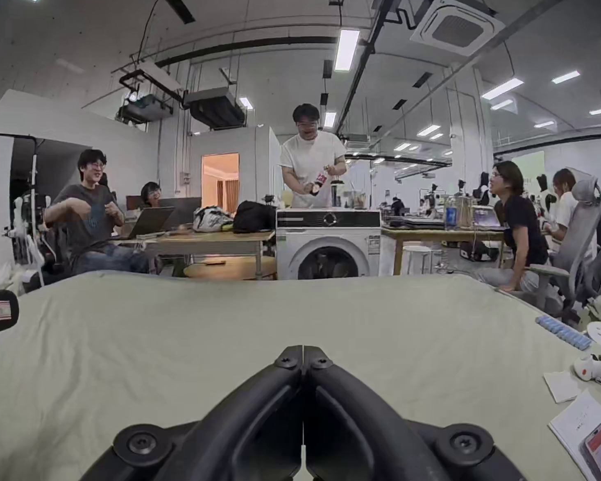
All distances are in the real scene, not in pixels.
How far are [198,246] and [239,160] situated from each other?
537.3cm

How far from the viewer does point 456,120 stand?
4935mm

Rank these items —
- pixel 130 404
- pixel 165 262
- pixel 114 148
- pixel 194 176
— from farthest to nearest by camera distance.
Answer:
1. pixel 194 176
2. pixel 114 148
3. pixel 165 262
4. pixel 130 404

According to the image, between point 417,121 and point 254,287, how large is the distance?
8.71 meters

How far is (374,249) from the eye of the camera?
1.25 meters

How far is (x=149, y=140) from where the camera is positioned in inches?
193.20

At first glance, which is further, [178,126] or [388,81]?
[388,81]

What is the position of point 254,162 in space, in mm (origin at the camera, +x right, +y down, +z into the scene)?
(-1234, -2096, 5926)

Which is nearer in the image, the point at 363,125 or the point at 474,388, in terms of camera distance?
the point at 474,388

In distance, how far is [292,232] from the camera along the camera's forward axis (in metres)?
1.25

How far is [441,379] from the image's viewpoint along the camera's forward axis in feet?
1.03

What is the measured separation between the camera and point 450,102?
4986 mm

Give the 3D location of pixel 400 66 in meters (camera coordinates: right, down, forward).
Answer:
(2.912, -5.129, 5.198)

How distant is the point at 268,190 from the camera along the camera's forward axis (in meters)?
6.11

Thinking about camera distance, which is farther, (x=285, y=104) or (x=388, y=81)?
(x=285, y=104)

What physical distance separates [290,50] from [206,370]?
6.93 metres

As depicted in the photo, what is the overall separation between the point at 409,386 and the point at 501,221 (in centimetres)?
200.5

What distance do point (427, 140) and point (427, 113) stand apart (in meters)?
1.12

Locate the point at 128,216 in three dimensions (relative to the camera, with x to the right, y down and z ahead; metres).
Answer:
(-3.316, -0.473, 3.683)

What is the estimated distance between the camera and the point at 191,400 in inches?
11.26

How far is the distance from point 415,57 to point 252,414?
7489 mm

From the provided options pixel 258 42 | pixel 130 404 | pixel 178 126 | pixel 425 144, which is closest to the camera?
pixel 130 404

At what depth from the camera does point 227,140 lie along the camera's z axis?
5796mm
